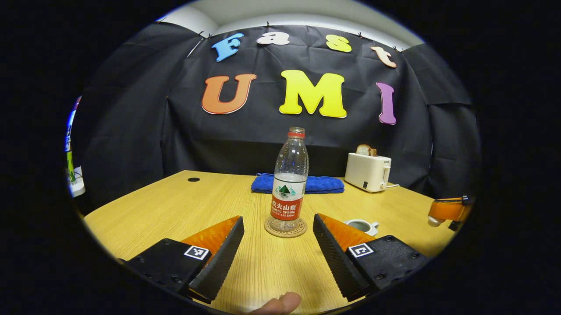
How far does the spot at (390,190) lie from the point of view of this shot, in centimeters? Looks like 44.5 cm.
Compute the depth of the coaster located at (285,229) in camera coordinates. Report lengths in centimeters. About 22.7 cm from the camera.
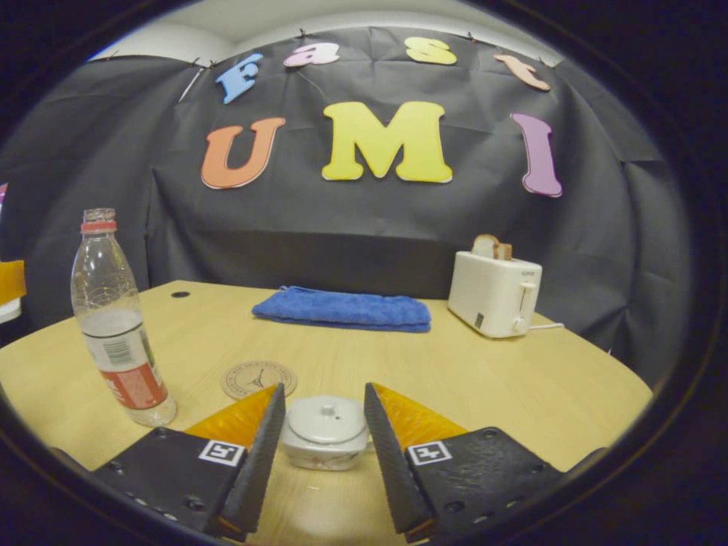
How far does the spot at (456,438) lie from the point of view of this shot, in centimeters? Looks like 6.8 cm.
Compute the depth of the teapot located at (326,432) in camera coordinates. Report lengths in centimeters. About 11.7 cm from the camera.
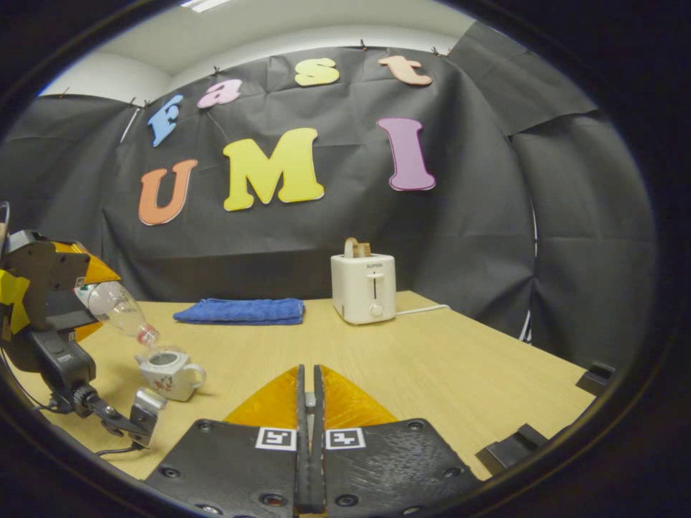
How far does the teapot located at (169,373) lie from the point of view of this shot, in centimeters? Looks like 16.3 cm.
Compute the depth of the white toaster located at (363,288) in camera coordinates. Report lengths in centimeters. About 49.1 cm from the camera.
